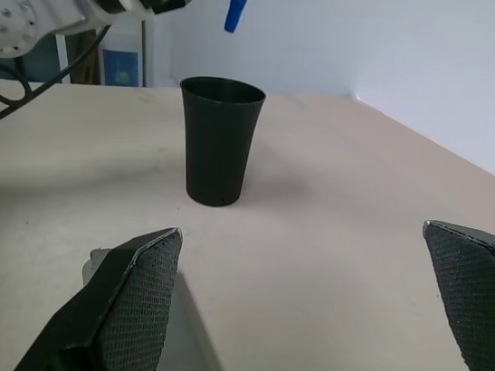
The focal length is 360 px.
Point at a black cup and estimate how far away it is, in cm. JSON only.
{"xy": [221, 140], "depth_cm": 30.9}
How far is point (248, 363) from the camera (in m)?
0.223
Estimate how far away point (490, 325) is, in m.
0.072
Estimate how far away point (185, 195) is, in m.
0.360
